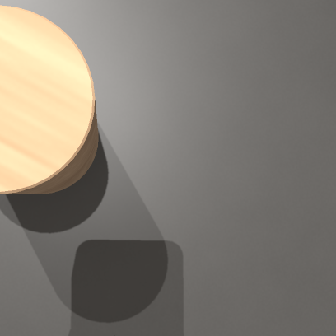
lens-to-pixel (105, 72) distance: 0.13m
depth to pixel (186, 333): 0.13m
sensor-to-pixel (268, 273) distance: 0.14m
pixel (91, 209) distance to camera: 0.13m
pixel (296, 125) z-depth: 0.14m
